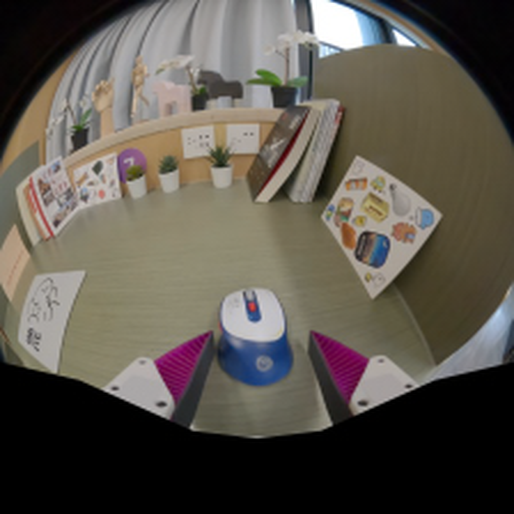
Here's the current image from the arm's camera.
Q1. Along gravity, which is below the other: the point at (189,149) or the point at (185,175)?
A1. point at (185,175)

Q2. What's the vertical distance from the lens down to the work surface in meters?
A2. 0.200

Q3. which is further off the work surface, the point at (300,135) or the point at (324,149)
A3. point at (300,135)

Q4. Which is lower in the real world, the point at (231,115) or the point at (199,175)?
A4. point at (199,175)

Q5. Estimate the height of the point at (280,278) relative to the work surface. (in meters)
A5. 0.000

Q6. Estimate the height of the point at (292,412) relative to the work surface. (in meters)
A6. 0.000

